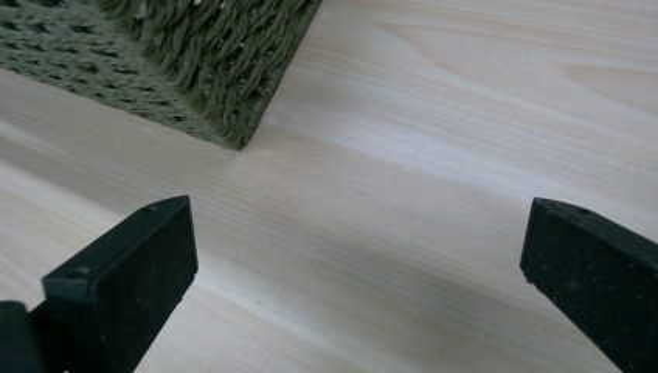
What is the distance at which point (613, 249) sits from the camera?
0.065 m

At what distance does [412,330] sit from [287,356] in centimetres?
4.9

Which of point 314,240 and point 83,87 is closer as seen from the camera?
point 314,240

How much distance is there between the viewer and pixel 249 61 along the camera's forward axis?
143 millimetres

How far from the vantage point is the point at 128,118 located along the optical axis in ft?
0.604

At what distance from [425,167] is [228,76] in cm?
8.9

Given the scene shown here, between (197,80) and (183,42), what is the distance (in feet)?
0.046

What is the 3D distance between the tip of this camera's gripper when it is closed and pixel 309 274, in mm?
43

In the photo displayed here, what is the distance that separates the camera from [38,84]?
20.7 cm

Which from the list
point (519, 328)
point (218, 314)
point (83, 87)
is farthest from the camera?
point (83, 87)

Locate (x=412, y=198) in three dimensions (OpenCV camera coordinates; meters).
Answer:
(0.035, 0.005, 0.140)

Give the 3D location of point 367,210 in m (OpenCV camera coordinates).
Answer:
(0.016, 0.010, 0.142)

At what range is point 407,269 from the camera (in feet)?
0.432

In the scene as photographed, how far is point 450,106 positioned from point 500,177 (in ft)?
0.125

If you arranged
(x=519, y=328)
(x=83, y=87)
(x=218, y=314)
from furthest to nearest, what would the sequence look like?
1. (x=83, y=87)
2. (x=218, y=314)
3. (x=519, y=328)

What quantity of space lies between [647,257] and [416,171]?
8.7 centimetres

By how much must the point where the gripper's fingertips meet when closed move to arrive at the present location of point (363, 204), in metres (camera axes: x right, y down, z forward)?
(0.006, 0.001, 0.031)

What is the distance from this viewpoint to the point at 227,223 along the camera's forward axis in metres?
0.153

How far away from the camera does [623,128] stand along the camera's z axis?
133mm

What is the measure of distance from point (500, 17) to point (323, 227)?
0.424ft

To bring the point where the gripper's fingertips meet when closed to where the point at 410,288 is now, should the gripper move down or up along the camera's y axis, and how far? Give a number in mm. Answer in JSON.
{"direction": "down", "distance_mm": 33}

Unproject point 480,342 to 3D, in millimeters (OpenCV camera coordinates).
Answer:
(54, 56, 119)

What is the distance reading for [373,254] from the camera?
136 mm

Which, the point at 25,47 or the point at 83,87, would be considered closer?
the point at 25,47

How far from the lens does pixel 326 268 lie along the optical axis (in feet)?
0.453

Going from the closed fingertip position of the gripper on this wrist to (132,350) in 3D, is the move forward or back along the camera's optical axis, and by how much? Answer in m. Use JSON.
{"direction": "back", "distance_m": 0.049}
